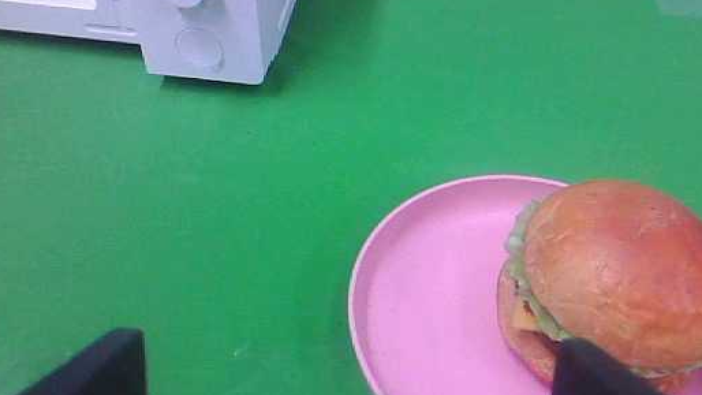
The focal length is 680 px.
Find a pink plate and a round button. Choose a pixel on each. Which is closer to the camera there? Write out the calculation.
Pink plate: at (440, 368), depth ~ 38.1 cm
Round button: at (197, 44), depth ~ 49.5 cm
Comparison: 38.1 < 49.5
Closer to the camera: pink plate
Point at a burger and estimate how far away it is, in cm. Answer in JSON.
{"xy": [612, 265], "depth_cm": 31.1}
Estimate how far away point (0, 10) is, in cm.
53.6
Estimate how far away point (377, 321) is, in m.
0.39
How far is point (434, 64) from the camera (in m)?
0.56
